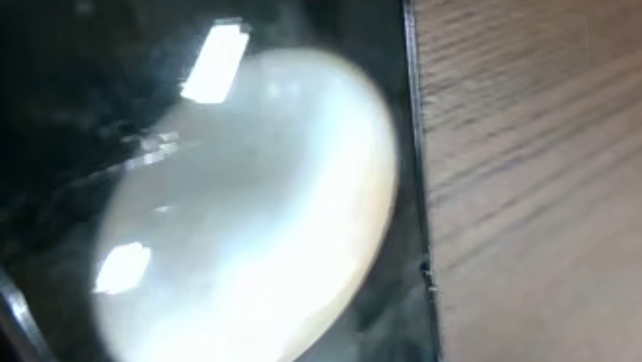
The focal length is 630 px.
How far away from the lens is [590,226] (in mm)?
186

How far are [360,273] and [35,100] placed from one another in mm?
62

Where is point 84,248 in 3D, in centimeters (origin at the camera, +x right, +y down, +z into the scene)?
(-2.8, 0.8, 8.0)

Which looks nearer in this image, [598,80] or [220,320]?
[220,320]

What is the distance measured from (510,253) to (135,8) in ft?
0.41

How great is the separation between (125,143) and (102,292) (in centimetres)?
2.0

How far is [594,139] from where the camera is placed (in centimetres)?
16.9

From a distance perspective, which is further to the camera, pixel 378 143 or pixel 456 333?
pixel 456 333

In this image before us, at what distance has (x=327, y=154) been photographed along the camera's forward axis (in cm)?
9.7

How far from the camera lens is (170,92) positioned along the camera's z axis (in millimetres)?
79

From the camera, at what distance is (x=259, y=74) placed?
3.36 inches

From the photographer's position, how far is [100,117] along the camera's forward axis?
0.07 metres

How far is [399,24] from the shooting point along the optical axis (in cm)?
9.7

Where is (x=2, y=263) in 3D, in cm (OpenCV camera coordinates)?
(-3.5, 0.9, 7.5)

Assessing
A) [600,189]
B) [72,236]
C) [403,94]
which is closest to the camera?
[72,236]

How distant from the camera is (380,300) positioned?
0.12m

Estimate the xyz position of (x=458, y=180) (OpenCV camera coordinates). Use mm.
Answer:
(31, 0, 142)

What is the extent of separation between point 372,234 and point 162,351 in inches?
1.52

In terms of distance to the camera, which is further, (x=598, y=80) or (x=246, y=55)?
(x=598, y=80)

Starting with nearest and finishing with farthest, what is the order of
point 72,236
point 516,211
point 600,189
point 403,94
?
point 72,236 → point 403,94 → point 516,211 → point 600,189

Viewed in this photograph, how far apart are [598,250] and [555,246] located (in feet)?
0.09

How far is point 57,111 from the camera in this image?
0.237 ft

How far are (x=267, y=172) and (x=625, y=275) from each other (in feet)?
0.56
